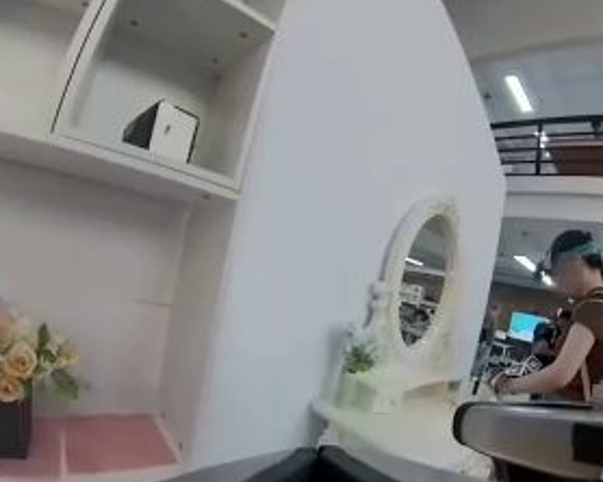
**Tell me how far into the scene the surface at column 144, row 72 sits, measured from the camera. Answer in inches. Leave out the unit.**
26.0

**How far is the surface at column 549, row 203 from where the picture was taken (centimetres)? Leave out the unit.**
337.4

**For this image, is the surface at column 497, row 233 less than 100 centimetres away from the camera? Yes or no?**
no

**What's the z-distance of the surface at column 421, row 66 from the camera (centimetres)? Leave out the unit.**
130.4

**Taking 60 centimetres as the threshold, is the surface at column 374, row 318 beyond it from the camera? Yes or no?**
yes

